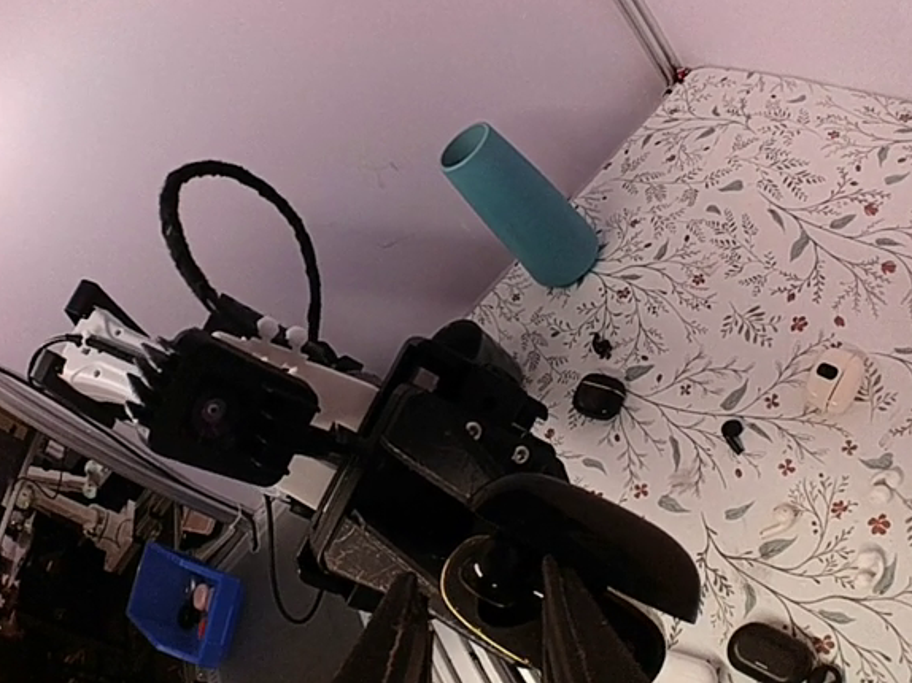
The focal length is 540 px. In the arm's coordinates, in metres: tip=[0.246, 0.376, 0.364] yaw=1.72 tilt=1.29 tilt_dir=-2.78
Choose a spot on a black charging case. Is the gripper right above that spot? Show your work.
Black charging case: at (772, 658)
Where the gripper would land: (776, 656)
Gap right in the picture ≈ -0.003 m
Gap up in the picture ≈ -0.001 m
Picture right, in the arm's axes = (cos(yaw), sin(yaw)) = (cos(1.72), sin(1.72)) = (-0.149, 0.989)
Picture up, in the arm's axes = (-sin(yaw), cos(yaw)) = (-0.989, -0.149)
Move = gap right * picture right + gap up * picture up = -0.003 * (-0.149, 0.989) + (-0.001) * (-0.989, -0.149) = (0.001, -0.003) m
Target = tip + move = (0.246, 0.376) + (0.001, -0.003) = (0.247, 0.373) m
Length of the move = sqrt(0.001^2 + (-0.003)^2) = 0.003 m
Lined up (within 0.02 m)? 0.003 < 0.02, so yes
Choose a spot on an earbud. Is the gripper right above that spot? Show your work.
Earbud: at (822, 671)
Where the gripper would land: (776, 656)
Gap right in the picture ≈ 0.028 m
Gap up in the picture ≈ -0.020 m
Picture right, in the arm's axes = (cos(yaw), sin(yaw)) = (cos(1.72), sin(1.72)) = (-0.149, 0.989)
Picture up, in the arm's axes = (-sin(yaw), cos(yaw)) = (-0.989, -0.149)
Move = gap right * picture right + gap up * picture up = 0.028 * (-0.149, 0.989) + (-0.020) * (-0.989, -0.149) = (0.016, 0.031) m
Target = tip + move = (0.246, 0.376) + (0.016, 0.031) = (0.262, 0.407) m
Length of the move = sqrt(0.016^2 + 0.031^2) = 0.035 m
Lined up (within 0.02 m)? 0.035 >= 0.02, so no
